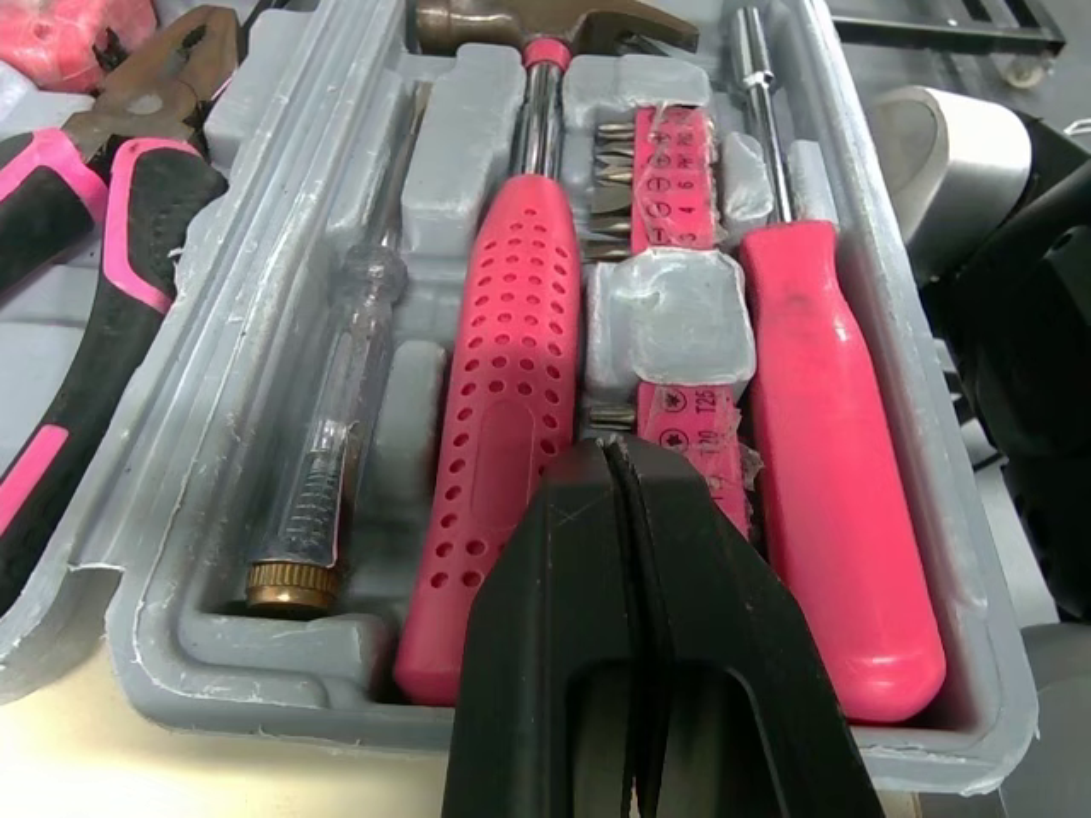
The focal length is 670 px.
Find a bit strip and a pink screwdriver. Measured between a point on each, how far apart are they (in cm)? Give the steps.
Bit strip: pixel (669, 190), depth ≈ 13.3 cm
Pink screwdriver: pixel (827, 462), depth ≈ 9.8 cm
Gap across the image ≈ 5.4 cm
Depth gap = 13.3 − 9.8 = 3.5 cm
Total distance = √(gap across the image² + depth gap²) = √(5.4² + 3.5²) = 6.4 cm
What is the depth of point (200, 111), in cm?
14.8
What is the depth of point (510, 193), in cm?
13.1
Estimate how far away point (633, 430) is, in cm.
11.1
